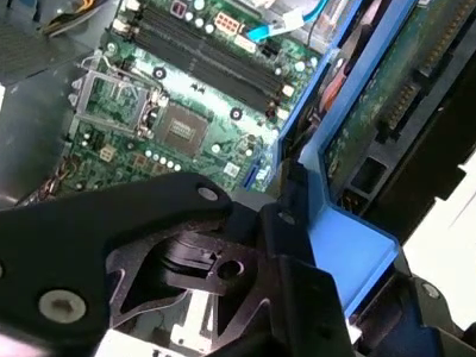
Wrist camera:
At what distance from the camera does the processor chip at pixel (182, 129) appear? 435 mm
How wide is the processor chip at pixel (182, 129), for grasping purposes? 39 mm
